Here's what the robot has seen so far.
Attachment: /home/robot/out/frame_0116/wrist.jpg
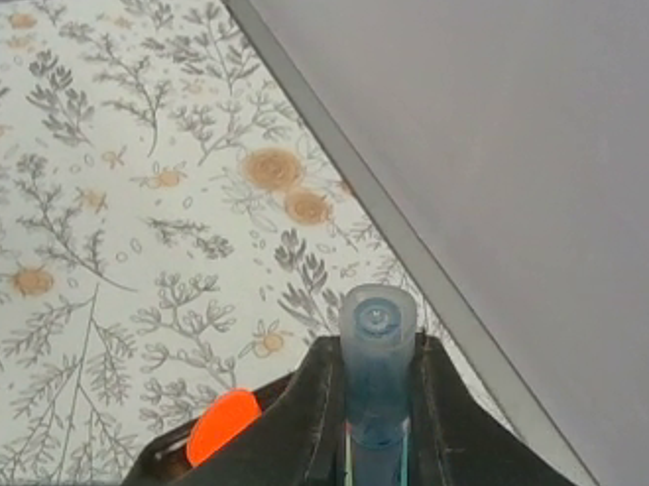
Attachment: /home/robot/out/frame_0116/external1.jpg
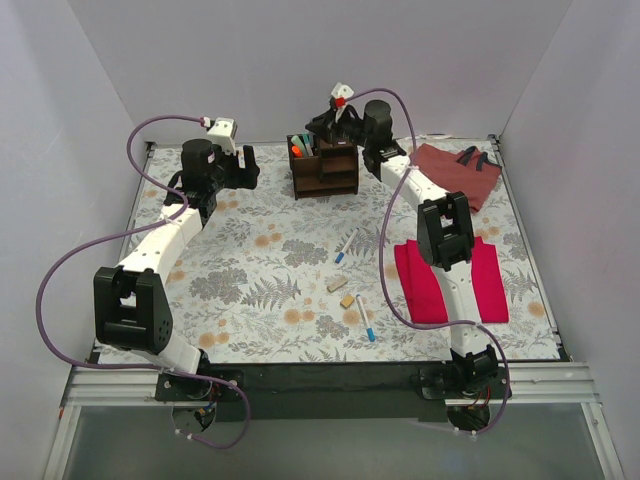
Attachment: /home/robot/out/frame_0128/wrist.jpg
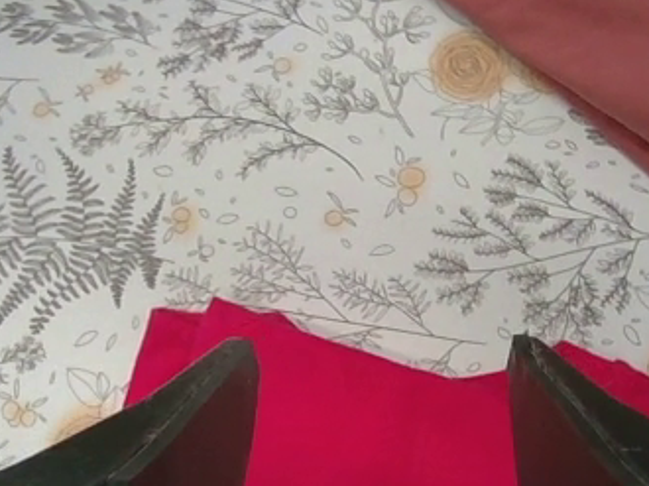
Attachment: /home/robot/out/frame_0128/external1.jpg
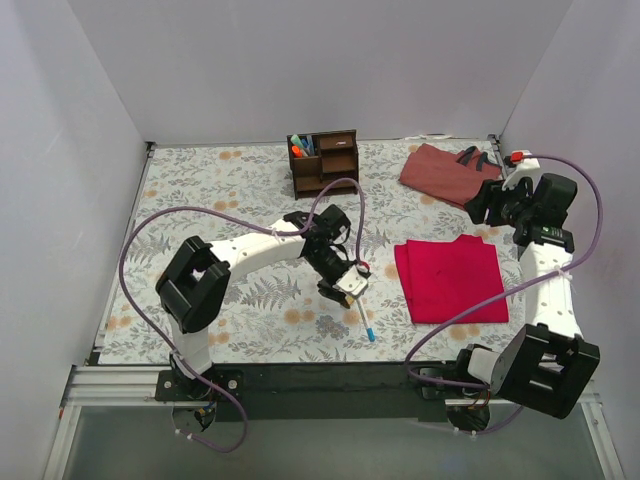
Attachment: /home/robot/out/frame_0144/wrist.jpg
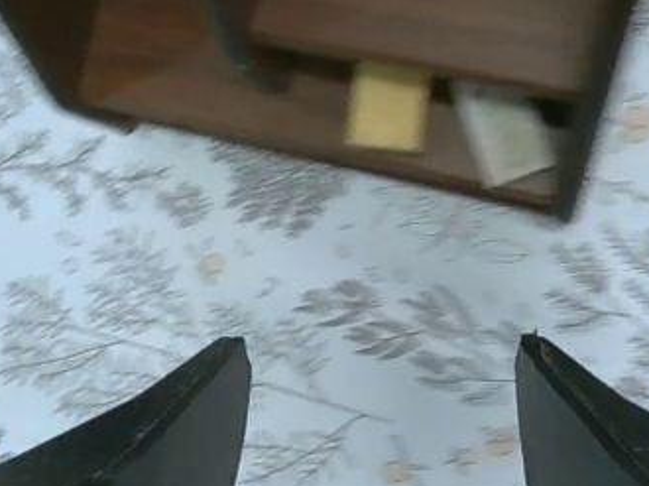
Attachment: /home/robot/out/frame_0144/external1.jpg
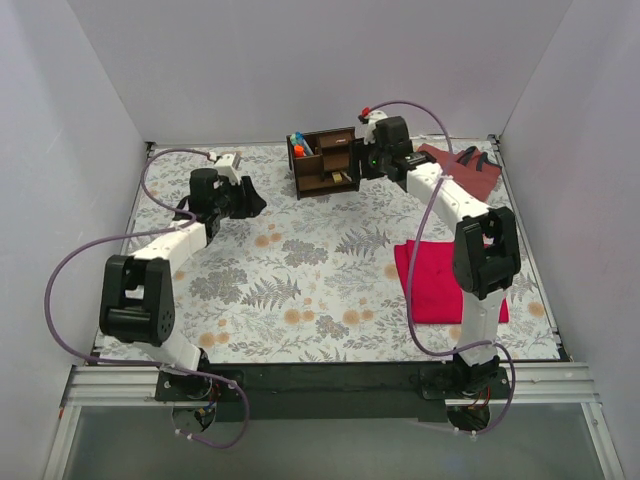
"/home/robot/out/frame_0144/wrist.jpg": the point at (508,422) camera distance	0.28 m
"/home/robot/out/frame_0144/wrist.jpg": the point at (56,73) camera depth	0.27 m
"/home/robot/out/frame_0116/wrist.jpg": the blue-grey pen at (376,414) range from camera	0.14 m
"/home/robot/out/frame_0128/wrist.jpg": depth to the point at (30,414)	0.38 m
